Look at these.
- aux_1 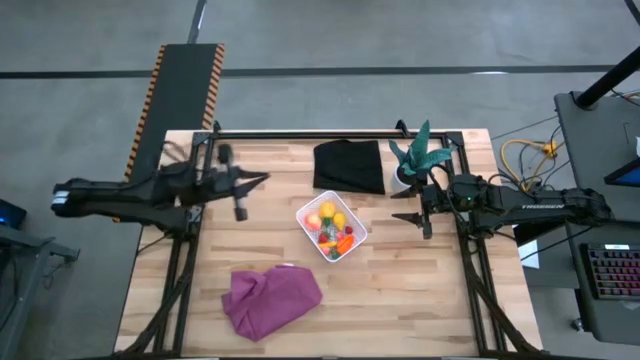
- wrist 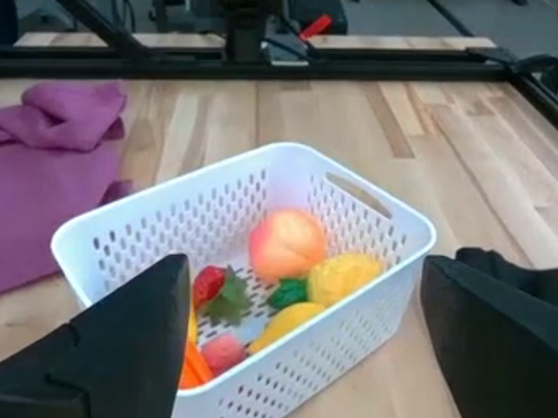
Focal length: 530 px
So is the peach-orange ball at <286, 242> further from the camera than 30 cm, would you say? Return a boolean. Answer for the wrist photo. True
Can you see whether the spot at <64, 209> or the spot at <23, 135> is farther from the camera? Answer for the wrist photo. The spot at <23, 135>
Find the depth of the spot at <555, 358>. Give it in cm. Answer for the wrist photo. Approx. 6.9 cm
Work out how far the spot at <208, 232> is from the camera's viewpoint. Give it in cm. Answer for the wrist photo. Approx. 39.2 cm
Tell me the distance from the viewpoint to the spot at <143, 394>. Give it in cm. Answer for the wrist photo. Approx. 7.4 cm
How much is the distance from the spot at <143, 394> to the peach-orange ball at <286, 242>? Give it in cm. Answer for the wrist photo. Approx. 29.5 cm
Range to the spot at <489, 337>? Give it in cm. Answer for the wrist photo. Approx. 8.5 cm
